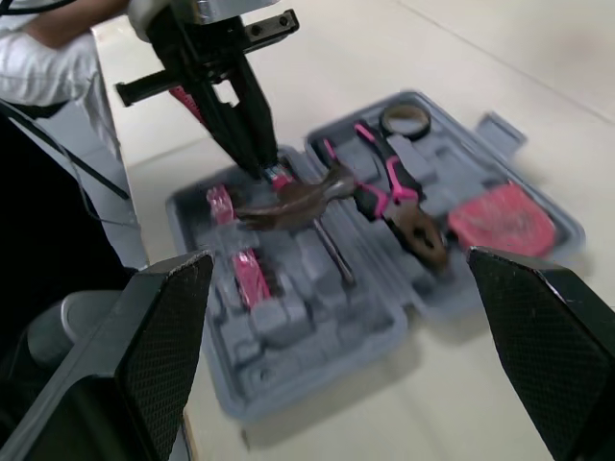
[request] Could you estimate how far the pliers at 394,192 is from the camera?
A. 28.0 cm B. 12.9 cm C. 19.0 cm
[reply] A. 28.0 cm
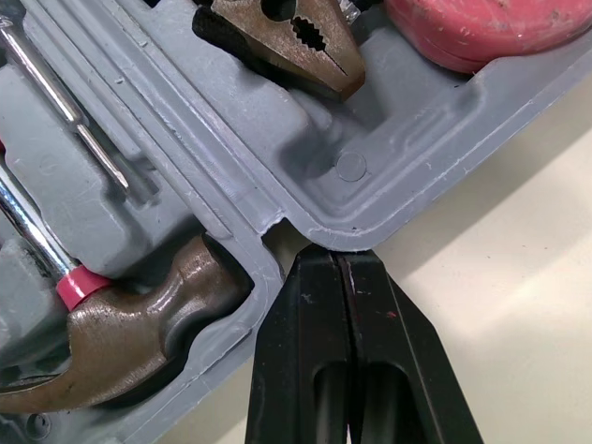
[request] Could you estimate how far the point at 293,60 is from the camera?
A. 13.6 cm B. 8.6 cm
[reply] B. 8.6 cm
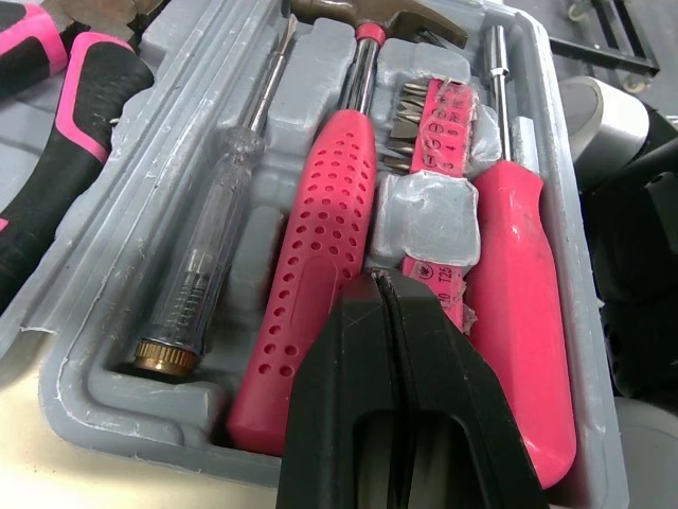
[request] Could you estimate how far the point at 652,148 is from the camera?
A. 49.8 cm B. 26.2 cm C. 13.8 cm
[reply] B. 26.2 cm
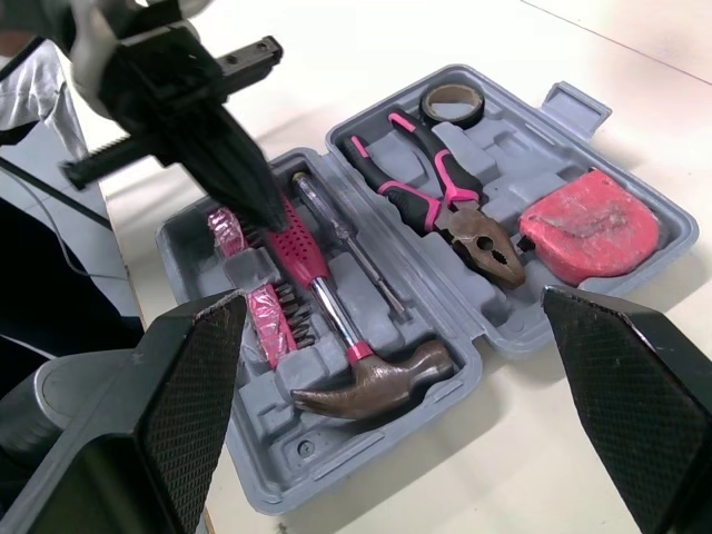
[request] Could you estimate how far the hammer at 368,379 is from the camera?
A. 10.0 cm B. 40.8 cm C. 20.2 cm
[reply] C. 20.2 cm
